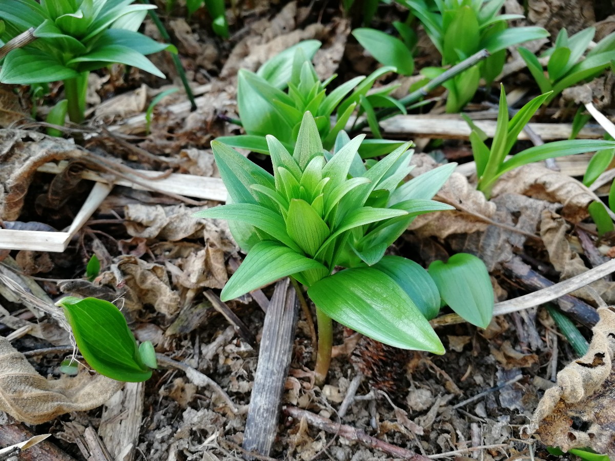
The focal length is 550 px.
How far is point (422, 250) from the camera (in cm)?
44.3
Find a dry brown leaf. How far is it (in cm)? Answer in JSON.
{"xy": [548, 189], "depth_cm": 45.3}
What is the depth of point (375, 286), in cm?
31.6
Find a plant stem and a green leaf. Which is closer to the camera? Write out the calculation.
Plant stem: pixel (427, 87), depth ≈ 47.9 cm
Green leaf: pixel (375, 309), depth ≈ 30.8 cm
Compare the depths: 30.8 < 47.9
Closer to the camera: green leaf
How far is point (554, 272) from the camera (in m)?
0.431
